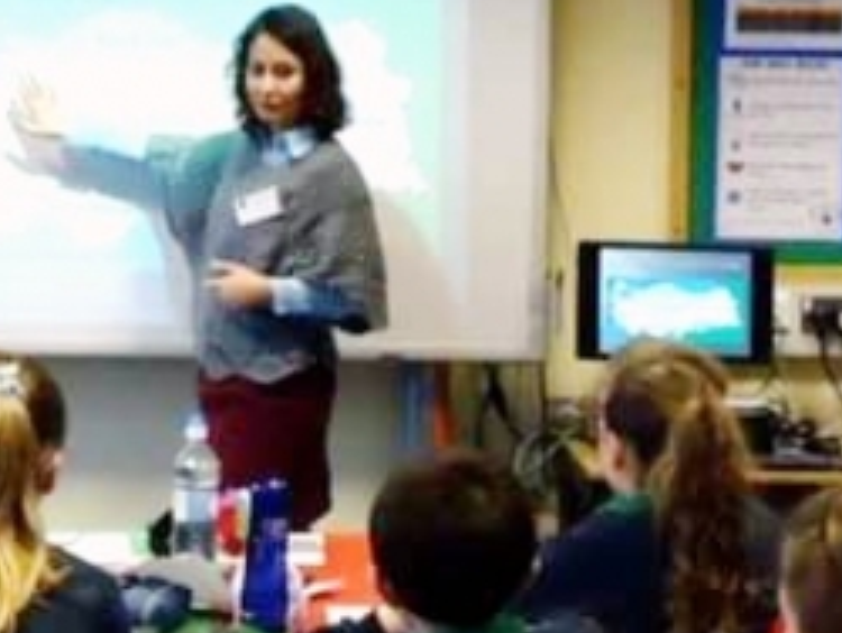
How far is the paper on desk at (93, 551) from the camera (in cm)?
329.1
